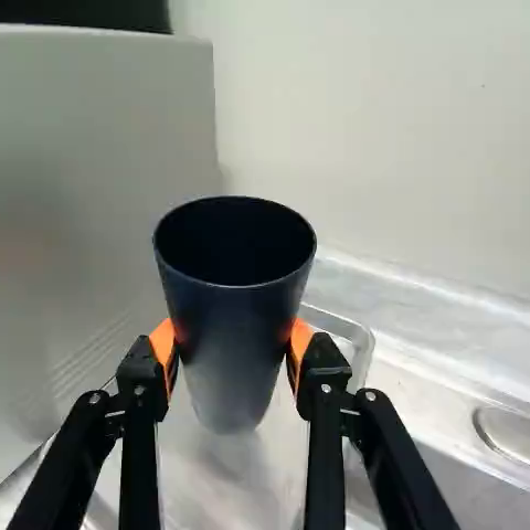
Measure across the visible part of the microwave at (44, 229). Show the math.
Actual size: about 31.6 cm
Edges: (44, 27), (44, 441)
Size in pixels = 441 - 27 = 414 px
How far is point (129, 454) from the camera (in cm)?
9.7
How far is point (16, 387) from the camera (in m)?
0.20
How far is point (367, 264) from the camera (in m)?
0.35
